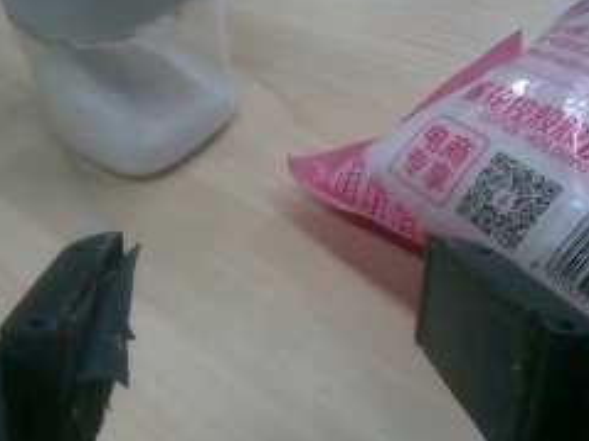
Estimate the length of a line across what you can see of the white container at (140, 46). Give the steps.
Real span ≈ 7.8 cm
Edges: (28, 59), (224, 38)
Apparent span = √((224 - 28)² + (59 - 38)²) = 197 px
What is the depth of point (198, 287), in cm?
19.1
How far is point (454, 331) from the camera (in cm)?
8.6
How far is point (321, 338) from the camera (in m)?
0.172
